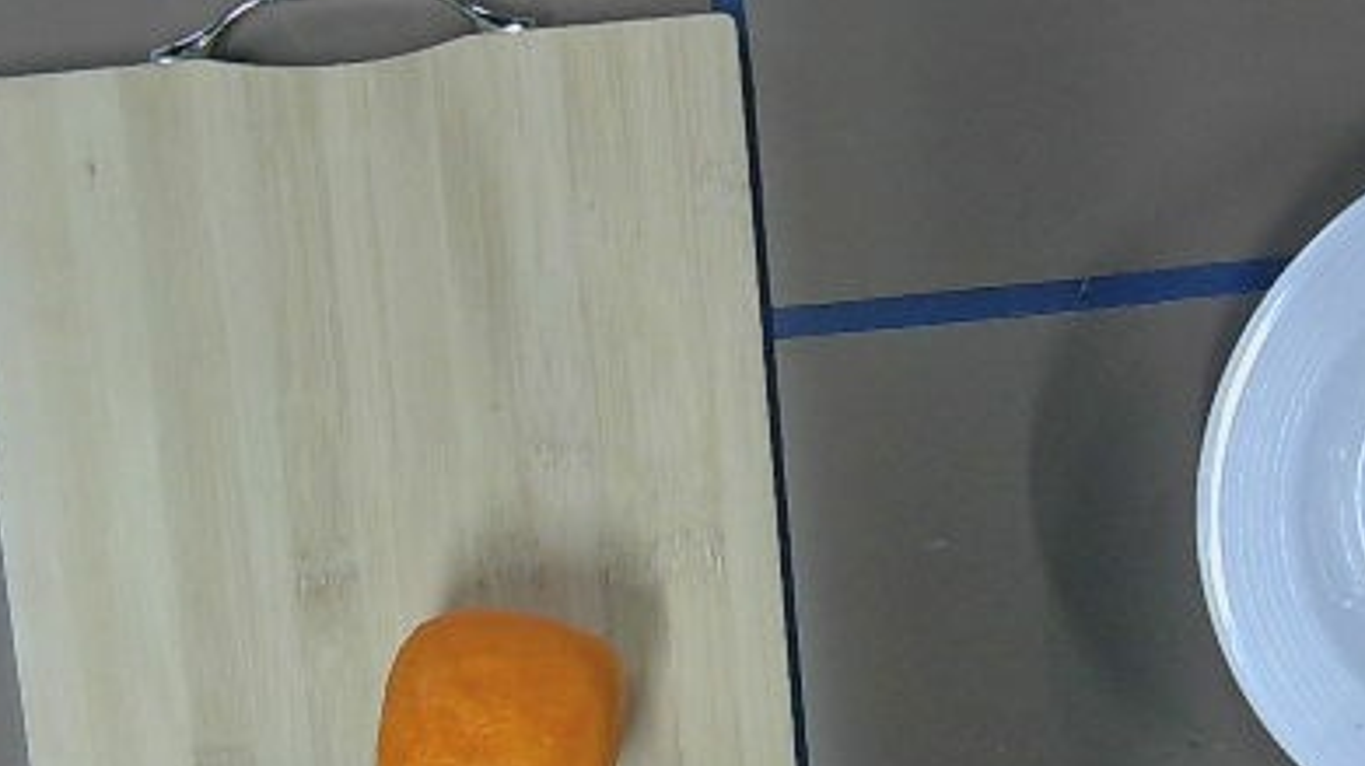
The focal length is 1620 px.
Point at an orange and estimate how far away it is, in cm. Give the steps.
Pixel: (502, 736)
Edge pixels: (383, 713), (617, 760)
Apparent span = sqrt((617 - 383)^2 + (760 - 713)^2) = 239 px
Physical span ≈ 7.0 cm
Depth = focal length * physical span / apparent span = 1620 * 7.0 / 239 = 47.4 cm
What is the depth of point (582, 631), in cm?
50.2
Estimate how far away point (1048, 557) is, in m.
0.517
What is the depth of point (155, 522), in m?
0.522
